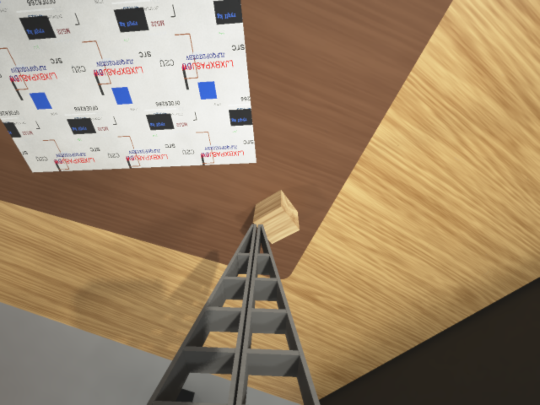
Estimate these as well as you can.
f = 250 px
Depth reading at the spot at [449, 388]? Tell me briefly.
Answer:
Estimated at 12.0 in.
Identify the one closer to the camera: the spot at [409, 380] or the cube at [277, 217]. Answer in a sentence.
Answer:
The cube at [277, 217] is nearer.
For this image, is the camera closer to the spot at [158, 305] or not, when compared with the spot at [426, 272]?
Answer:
no
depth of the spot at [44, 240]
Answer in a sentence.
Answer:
The depth is 11.0 in.
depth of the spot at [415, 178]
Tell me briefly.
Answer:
8.8 in.
